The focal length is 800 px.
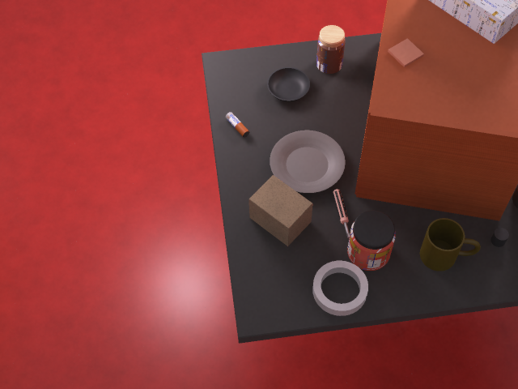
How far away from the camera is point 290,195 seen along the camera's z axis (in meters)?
1.565

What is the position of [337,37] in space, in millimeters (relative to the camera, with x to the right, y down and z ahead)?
(172, -341, 1737)

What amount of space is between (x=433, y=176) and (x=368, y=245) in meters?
0.192

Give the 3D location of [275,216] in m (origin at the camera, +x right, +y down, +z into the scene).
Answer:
(0.032, 0.043, 1.541)

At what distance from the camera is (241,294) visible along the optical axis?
1539 mm

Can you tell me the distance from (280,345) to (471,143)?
36.32 inches

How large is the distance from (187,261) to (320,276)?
0.802 meters

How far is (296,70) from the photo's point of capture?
1.801 metres

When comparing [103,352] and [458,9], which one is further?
[103,352]

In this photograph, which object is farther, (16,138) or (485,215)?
(16,138)

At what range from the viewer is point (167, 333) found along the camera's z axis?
215.2cm

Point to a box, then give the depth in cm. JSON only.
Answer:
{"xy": [280, 210], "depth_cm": 154.8}

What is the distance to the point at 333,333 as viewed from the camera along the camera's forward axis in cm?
214.6

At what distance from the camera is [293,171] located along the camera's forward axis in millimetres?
1679

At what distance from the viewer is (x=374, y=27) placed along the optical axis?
2.713 metres

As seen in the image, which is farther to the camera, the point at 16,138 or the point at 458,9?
the point at 16,138

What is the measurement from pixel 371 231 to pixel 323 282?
14.5 centimetres

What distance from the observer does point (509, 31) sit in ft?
4.945
